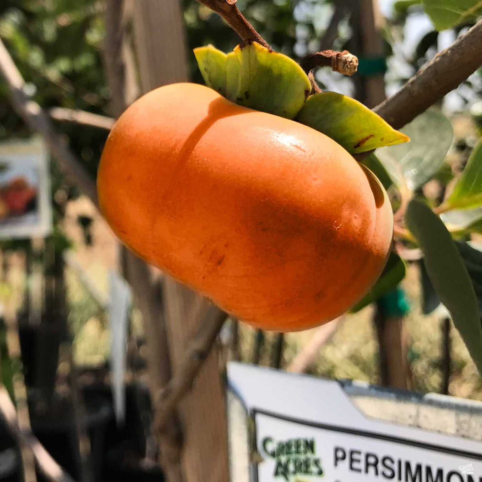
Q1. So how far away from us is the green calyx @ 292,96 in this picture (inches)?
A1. 8.2 in.

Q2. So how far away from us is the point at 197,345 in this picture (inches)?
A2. 11.0 in.

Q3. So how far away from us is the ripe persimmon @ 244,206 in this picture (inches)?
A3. 7.6 in.

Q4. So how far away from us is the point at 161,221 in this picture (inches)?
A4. 7.8 in.

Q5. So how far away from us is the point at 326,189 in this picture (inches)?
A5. 7.7 in.

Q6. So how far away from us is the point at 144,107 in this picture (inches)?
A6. 8.2 in.

